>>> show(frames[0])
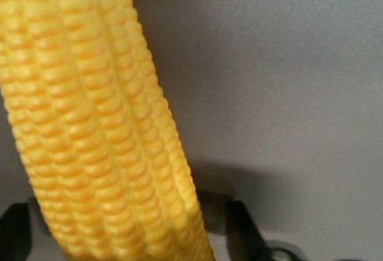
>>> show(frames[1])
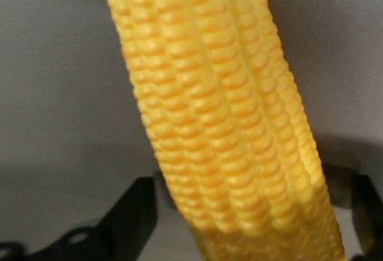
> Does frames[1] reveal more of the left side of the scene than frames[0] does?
Yes
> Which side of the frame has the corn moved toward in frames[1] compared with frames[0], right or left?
Right
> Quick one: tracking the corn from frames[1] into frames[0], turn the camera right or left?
Left
